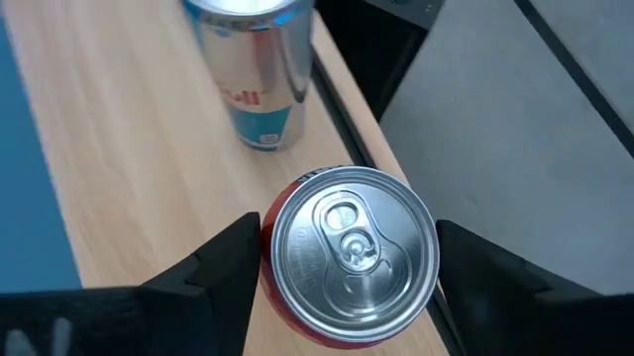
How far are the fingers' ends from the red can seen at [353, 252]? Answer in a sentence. Measured from the fingertips, the red can seen at [353, 252] is 15 millimeters away.
